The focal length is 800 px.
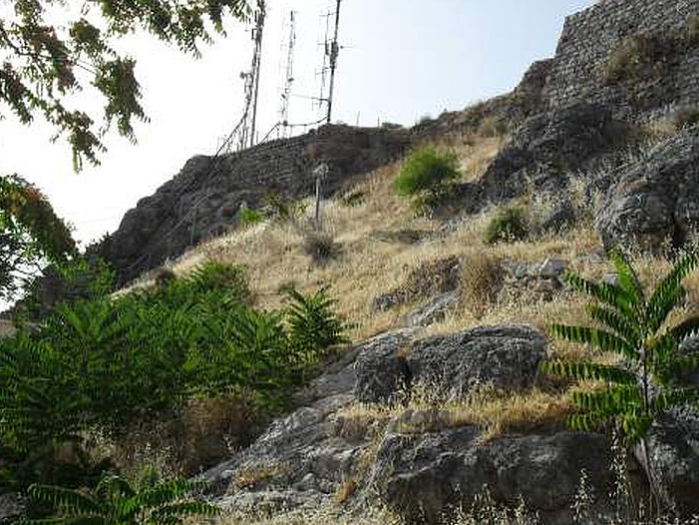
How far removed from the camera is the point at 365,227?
63.0ft

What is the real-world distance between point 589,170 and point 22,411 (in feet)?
31.9

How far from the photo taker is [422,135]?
90.9ft

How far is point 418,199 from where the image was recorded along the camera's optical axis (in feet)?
61.7

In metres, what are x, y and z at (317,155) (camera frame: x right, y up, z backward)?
(-1.10, 3.71, -27.54)

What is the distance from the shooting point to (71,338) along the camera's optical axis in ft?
27.4

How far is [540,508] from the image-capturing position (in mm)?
5224

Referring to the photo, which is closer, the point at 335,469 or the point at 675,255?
the point at 335,469

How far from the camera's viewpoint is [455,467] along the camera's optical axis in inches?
221

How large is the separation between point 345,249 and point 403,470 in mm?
11478

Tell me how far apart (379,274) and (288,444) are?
6166 mm

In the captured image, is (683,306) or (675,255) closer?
(683,306)

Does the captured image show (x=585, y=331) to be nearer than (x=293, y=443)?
Yes

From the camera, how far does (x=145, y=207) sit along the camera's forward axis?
29.9 m

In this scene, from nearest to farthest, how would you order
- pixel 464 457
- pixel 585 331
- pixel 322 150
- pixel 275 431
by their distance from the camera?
pixel 585 331 < pixel 464 457 < pixel 275 431 < pixel 322 150

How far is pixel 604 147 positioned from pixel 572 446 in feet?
33.4

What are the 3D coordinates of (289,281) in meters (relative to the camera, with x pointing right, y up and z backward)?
(-1.19, -0.39, -15.84)

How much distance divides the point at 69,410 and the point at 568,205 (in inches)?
299

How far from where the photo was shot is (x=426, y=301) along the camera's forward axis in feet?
35.5

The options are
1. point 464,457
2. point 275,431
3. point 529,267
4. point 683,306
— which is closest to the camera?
point 464,457

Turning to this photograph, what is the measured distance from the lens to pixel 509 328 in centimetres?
724

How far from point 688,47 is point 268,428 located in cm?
1284

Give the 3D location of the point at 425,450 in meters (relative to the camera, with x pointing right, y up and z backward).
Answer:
(0.56, -1.38, -5.83)
